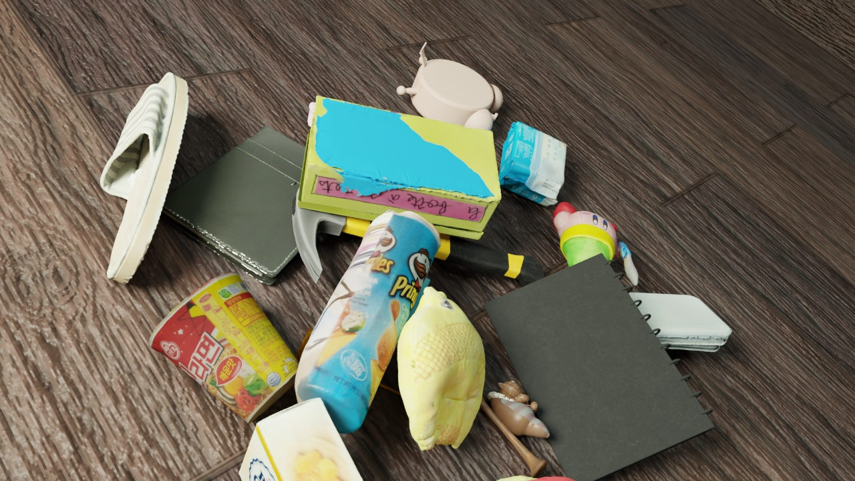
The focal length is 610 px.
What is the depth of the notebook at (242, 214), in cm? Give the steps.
Opposite edges: (297, 142), (211, 249)
Actual span across the view ~ 16.5 cm
Apparent span = sqrt((297 - 211)**2 + (249 - 142)**2) = 137 px
Distance from the camera = focal length * actual span / apparent span = 610 * 16.5 / 137 = 73.5 cm
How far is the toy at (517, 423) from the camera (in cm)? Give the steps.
Opposite edges: (489, 391), (545, 466)
Actual span across the view ~ 9.8 cm
Apparent span = sqrt((545 - 489)**2 + (466 - 391)**2) = 94 px
Distance from the camera = focal length * actual span / apparent span = 610 * 9.8 / 94 = 63.6 cm
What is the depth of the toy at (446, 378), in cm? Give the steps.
Opposite edges: (429, 286), (428, 450)
Actual span across the view ~ 15.8 cm
Apparent span = sqrt((429 - 428)**2 + (450 - 286)**2) = 164 px
Distance from the camera = focal length * actual span / apparent span = 610 * 15.8 / 164 = 58.8 cm
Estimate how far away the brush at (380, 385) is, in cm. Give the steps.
Opposite edges: (308, 330), (399, 395)
Actual span across the view ~ 11.4 cm
Apparent span = sqrt((399 - 308)**2 + (395 - 330)**2) = 112 px
Distance from the camera = focal length * actual span / apparent span = 610 * 11.4 / 112 = 62.1 cm
